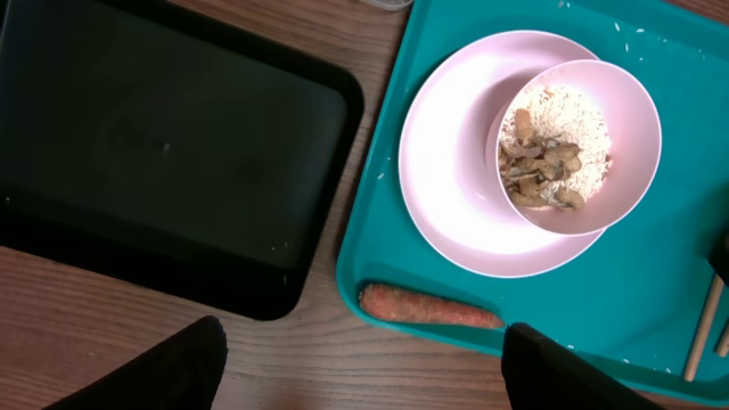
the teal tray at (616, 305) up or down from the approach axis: Down.
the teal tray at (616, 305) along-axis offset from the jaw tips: 18.6 centimetres.
